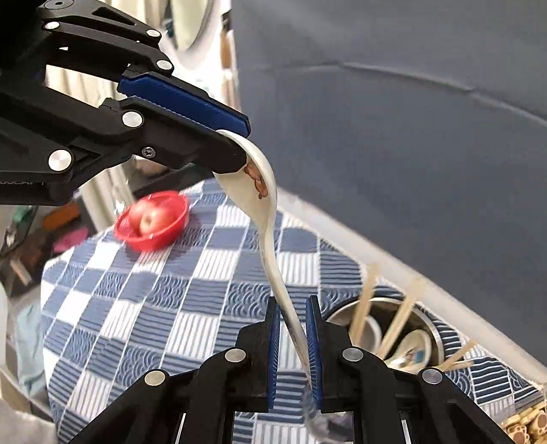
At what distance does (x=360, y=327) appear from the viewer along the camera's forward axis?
192mm

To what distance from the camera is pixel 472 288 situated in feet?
1.00

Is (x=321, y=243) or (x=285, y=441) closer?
(x=285, y=441)

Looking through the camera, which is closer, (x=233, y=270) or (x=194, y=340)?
(x=194, y=340)

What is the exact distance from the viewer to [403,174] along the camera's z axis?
0.35 meters

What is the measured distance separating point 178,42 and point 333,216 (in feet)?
3.53

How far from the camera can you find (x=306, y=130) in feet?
1.62

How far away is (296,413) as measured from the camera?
24.9 cm

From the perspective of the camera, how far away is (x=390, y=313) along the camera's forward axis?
193 mm

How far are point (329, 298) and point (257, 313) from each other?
112 mm

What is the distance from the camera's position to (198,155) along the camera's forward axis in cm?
9.5

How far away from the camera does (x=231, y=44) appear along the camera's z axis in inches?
22.78

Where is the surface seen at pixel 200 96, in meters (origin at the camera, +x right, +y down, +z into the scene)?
(-0.030, -0.052, 0.096)

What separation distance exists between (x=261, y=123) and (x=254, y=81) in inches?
4.29

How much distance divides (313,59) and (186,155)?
0.41 meters

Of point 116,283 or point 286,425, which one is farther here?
point 116,283

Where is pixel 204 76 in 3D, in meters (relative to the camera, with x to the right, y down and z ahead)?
(-0.229, -0.479, 0.747)
